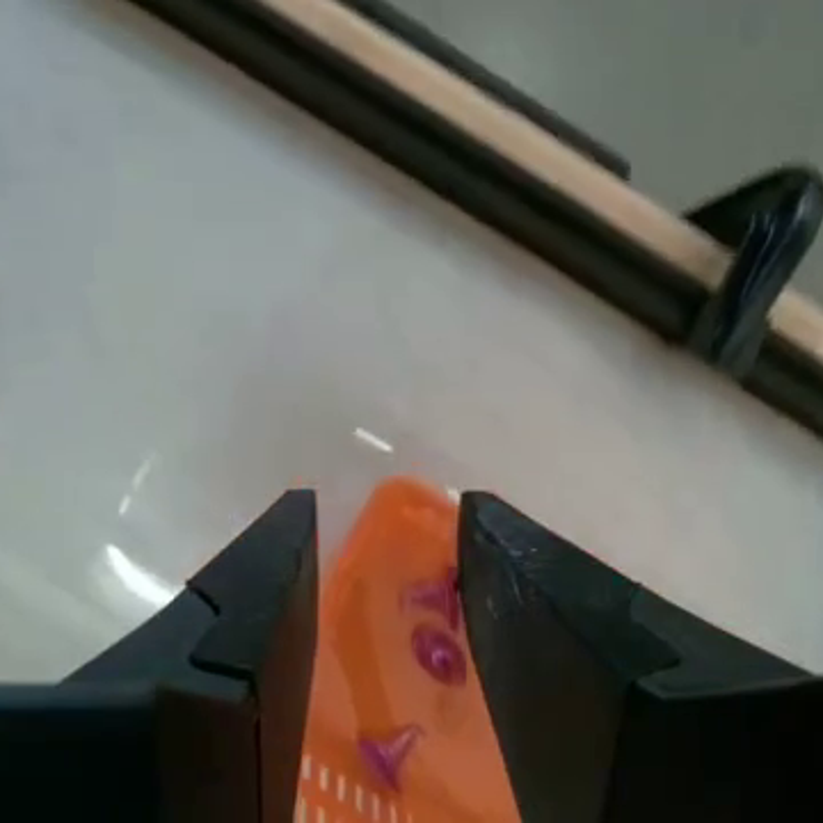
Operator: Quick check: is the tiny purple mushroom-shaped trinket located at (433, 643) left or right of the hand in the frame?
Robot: right
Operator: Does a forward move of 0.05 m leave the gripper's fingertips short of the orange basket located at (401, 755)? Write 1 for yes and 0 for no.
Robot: 1
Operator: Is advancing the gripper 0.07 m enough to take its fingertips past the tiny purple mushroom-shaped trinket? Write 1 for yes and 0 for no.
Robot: 0
